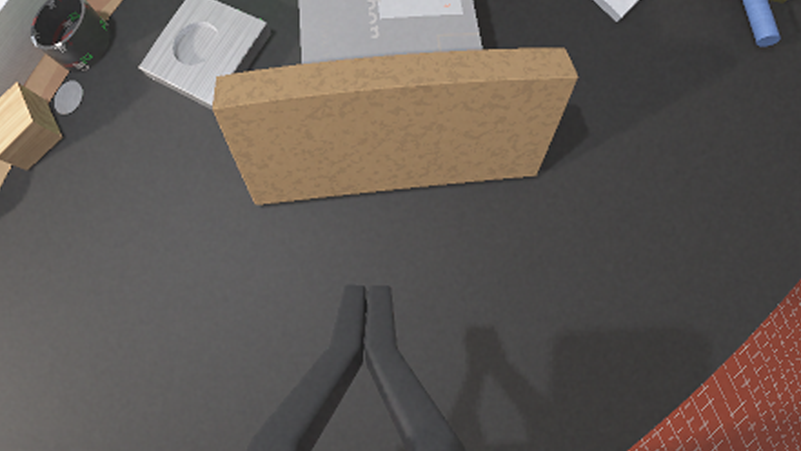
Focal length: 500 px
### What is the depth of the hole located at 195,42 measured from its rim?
0.006 m.

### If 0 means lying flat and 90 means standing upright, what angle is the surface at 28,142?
89 degrees.

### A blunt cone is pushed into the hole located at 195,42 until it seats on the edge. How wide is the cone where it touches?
0.031 m.

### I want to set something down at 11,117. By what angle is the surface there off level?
0 degrees.

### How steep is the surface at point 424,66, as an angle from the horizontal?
21 degrees.

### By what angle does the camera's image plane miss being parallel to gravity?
82 degrees.

